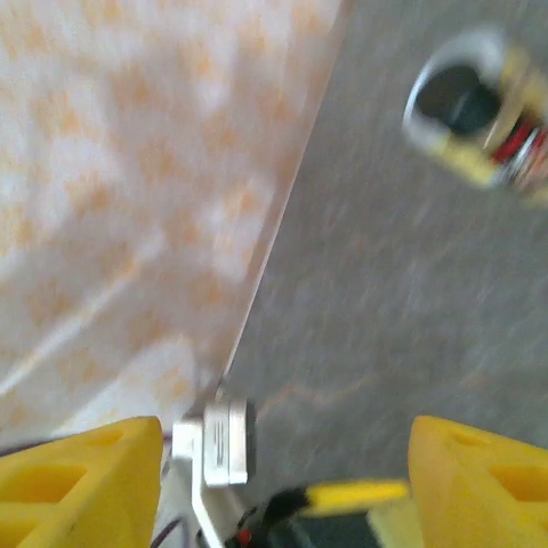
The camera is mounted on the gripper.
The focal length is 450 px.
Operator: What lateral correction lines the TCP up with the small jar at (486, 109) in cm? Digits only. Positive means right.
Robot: 9.9
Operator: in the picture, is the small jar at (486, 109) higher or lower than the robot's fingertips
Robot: higher
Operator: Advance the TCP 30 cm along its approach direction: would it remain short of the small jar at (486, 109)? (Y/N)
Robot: N
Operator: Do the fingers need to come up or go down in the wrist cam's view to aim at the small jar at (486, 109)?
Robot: up
